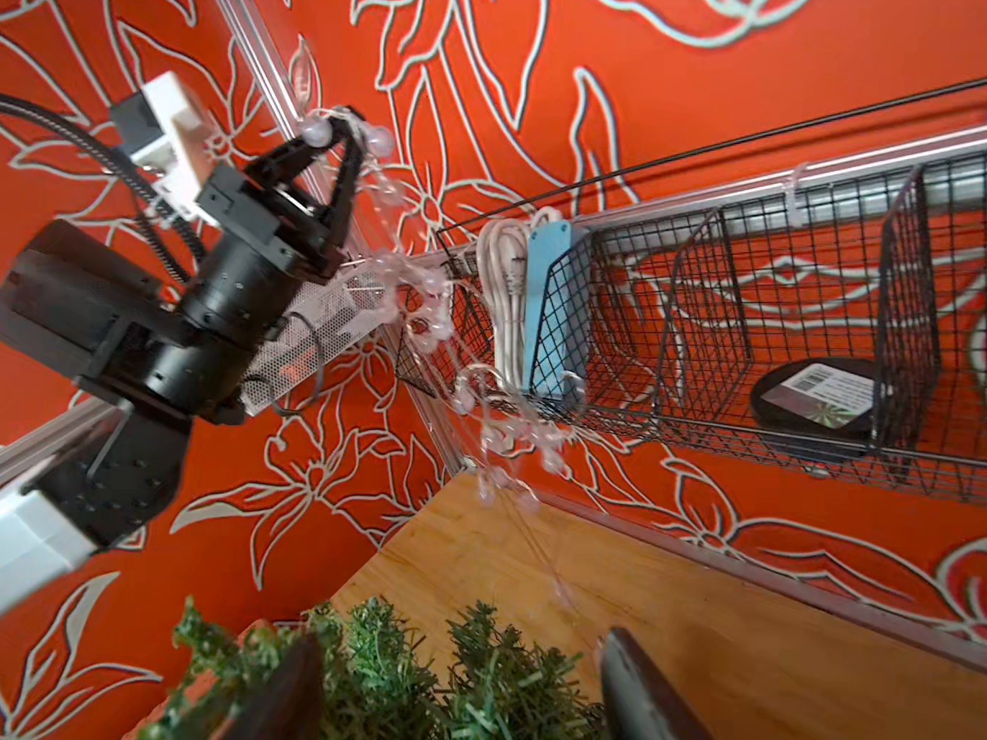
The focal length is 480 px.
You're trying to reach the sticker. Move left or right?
right
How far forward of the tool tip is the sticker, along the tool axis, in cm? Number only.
21.5
